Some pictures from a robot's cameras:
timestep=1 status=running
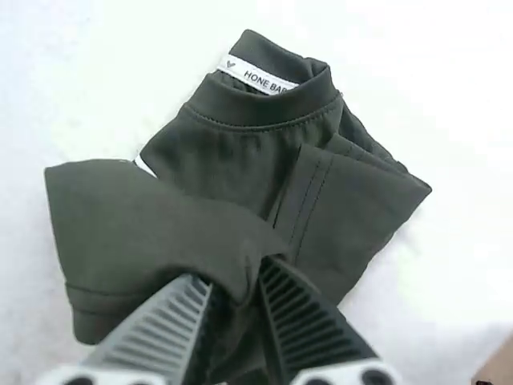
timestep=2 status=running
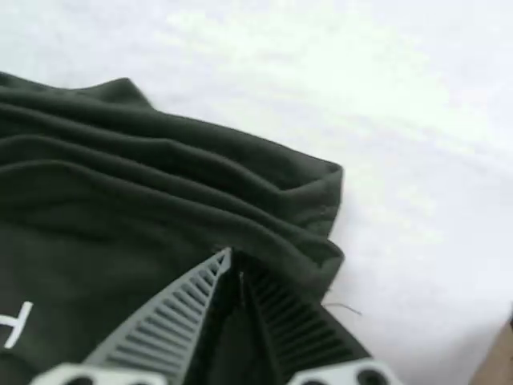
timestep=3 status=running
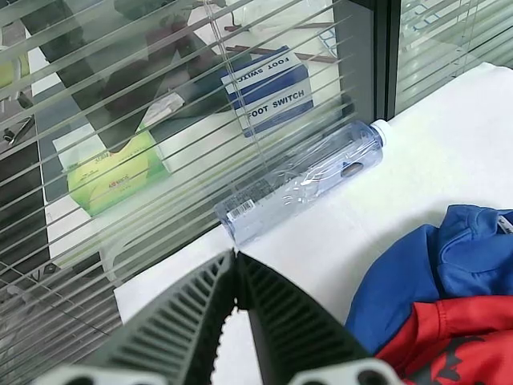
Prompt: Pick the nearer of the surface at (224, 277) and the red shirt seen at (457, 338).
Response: surface at (224, 277)

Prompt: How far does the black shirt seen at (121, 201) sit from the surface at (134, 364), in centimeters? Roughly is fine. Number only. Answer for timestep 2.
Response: 9

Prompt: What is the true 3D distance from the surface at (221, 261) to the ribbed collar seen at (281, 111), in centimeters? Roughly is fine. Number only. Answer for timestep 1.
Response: 10

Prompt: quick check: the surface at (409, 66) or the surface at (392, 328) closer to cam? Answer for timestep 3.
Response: surface at (392, 328)

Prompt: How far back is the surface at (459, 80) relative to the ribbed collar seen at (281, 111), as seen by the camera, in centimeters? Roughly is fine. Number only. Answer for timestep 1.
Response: 3

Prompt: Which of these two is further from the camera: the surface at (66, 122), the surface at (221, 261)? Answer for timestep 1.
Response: surface at (66, 122)

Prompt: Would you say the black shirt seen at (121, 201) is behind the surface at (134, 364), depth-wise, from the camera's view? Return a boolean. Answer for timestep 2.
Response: true

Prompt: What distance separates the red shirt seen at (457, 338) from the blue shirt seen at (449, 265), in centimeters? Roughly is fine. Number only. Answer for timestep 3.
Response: 6

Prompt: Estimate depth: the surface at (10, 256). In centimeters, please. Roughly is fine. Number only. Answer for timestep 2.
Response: 16

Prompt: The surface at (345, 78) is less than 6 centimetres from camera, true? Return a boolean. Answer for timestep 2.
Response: false

